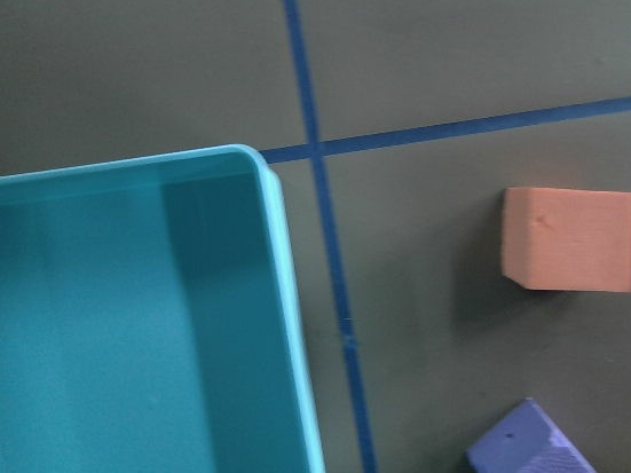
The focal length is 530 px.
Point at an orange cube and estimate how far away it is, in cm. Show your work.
Location: (568, 238)
Edge pixels: (567, 289), (570, 190)
Apparent span = sqrt((570 - 567)**2 + (289 - 190)**2) = 99 px
Actual span ~ 5.7 cm
Distance = focal length * actual span / apparent span = 530 * 5.7 / 99 = 30.5 cm
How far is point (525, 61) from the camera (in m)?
0.358
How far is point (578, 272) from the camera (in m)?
0.308
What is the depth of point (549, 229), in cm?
31.1
